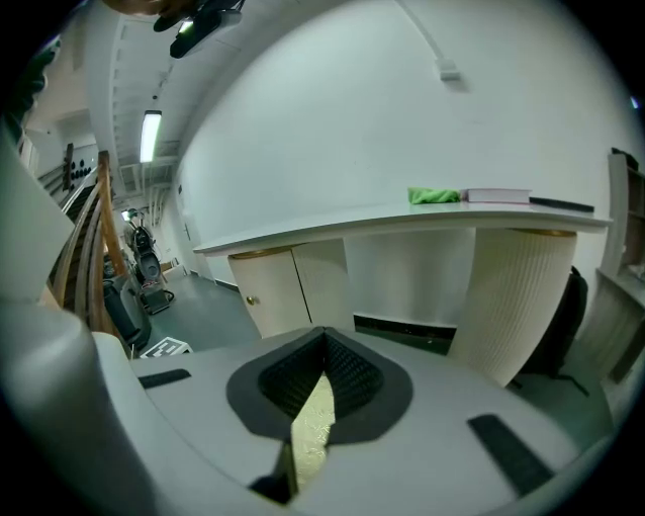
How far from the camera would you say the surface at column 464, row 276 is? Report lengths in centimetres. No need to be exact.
56 centimetres.

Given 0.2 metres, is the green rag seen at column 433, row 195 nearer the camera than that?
No.

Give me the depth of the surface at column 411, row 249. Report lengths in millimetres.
654 millimetres.

